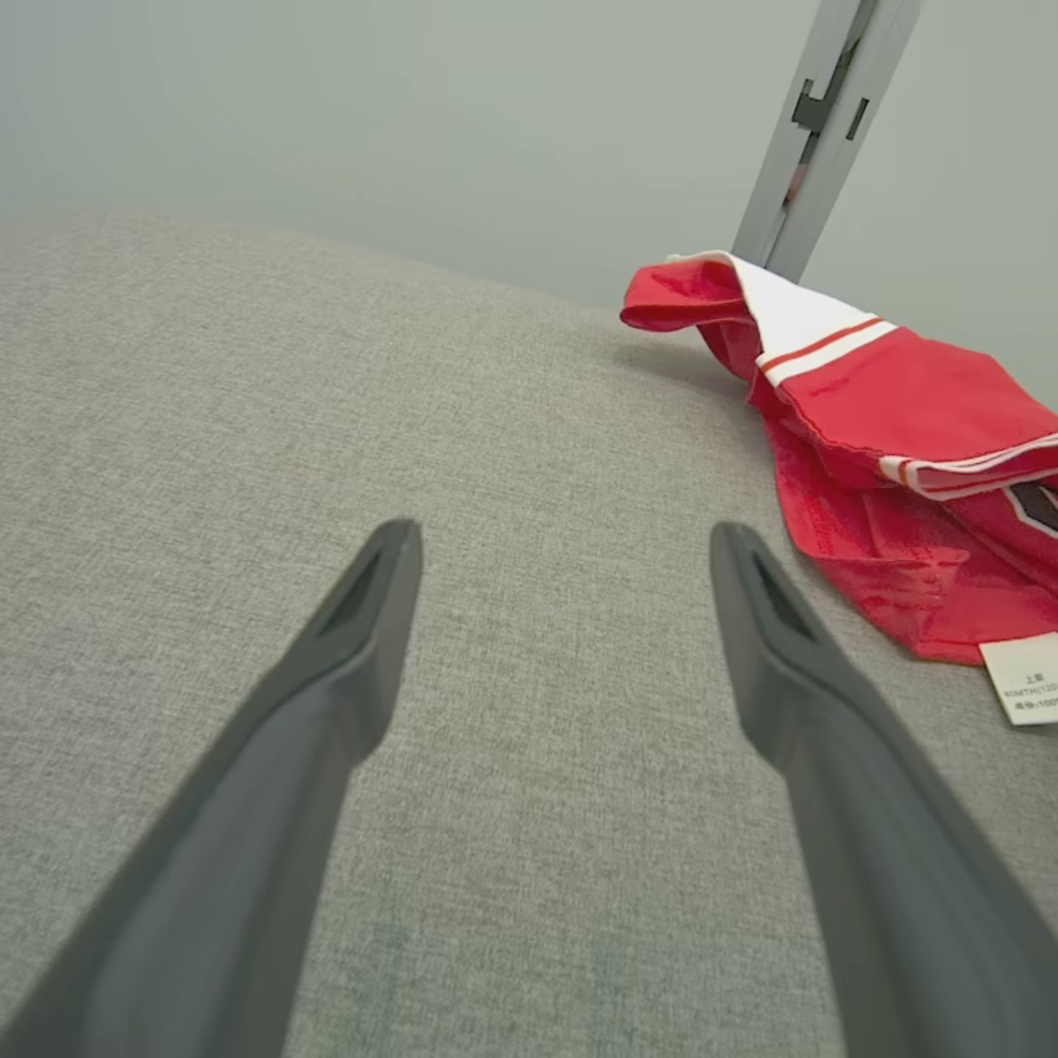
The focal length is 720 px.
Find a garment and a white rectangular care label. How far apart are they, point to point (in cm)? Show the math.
Garment: pixel (1004, 523), depth ≈ 26.1 cm
White rectangular care label: pixel (1030, 663), depth ≈ 23.5 cm
Difference across the image ≈ 4.7 cm
Depth difference = 26.1 - 23.5 = 2.6 cm
Distance = sqrt(difference across the image^2 + depth difference^2) = sqrt(4.7^2 + 2.6^2) = 5.4 cm
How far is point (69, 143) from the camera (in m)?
0.683
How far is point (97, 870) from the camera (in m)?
0.150
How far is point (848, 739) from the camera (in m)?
0.071
